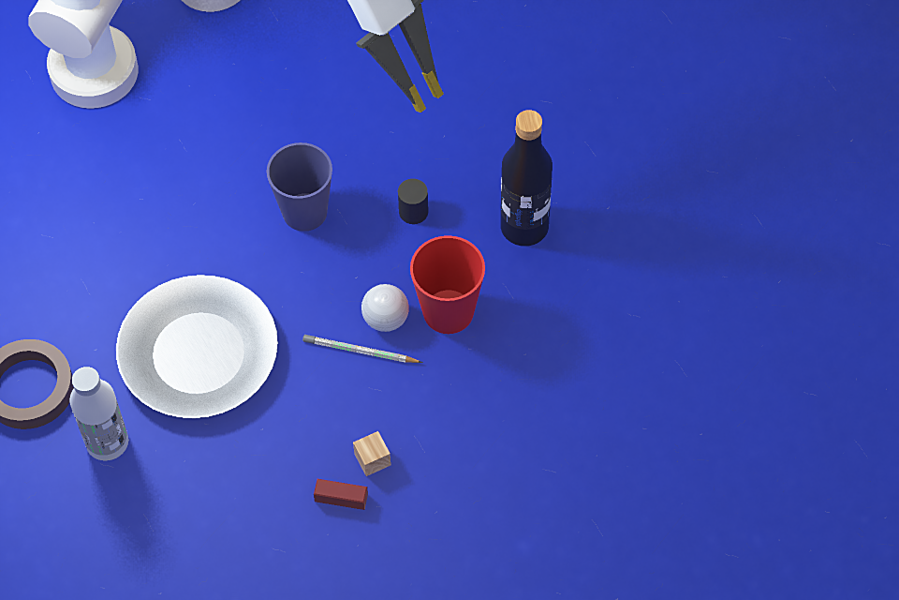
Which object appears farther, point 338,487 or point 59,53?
point 59,53

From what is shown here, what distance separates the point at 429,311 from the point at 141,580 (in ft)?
1.50

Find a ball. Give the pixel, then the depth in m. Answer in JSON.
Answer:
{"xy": [385, 307], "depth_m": 2.534}

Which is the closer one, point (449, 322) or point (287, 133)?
point (449, 322)

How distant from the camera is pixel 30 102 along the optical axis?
2.74 m

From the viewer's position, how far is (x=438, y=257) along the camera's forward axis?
8.352 feet

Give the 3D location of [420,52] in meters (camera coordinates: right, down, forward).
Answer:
(-0.033, -0.285, 2.476)

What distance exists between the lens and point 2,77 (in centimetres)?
276.4

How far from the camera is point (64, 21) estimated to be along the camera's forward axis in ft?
8.49

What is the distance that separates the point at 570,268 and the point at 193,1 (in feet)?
2.04

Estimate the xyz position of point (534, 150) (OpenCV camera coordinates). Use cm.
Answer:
(9.8, -17.3, 247.6)

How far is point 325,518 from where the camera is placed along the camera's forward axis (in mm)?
2461

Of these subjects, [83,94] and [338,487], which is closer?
[338,487]

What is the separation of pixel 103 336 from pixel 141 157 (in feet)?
0.84

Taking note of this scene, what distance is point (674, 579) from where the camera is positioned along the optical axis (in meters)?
2.42

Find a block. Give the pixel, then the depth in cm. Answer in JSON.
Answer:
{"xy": [341, 494], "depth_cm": 245.1}

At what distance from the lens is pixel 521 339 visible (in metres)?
2.57

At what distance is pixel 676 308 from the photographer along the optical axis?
2590mm

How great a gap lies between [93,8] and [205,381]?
1.563 ft
